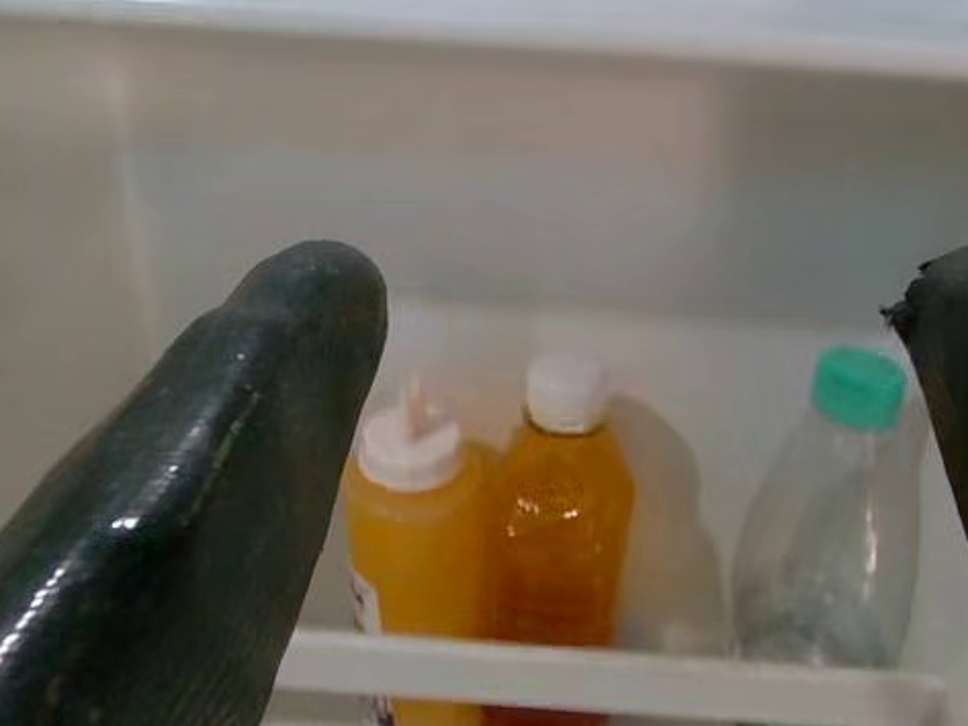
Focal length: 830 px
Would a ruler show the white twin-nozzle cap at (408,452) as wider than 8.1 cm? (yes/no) No.
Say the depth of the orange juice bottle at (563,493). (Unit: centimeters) Somewhere near 29.4 cm.
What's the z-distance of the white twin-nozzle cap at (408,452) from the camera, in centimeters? Approximately 28.9 cm.
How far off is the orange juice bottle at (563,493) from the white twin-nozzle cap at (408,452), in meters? About 0.056 m.
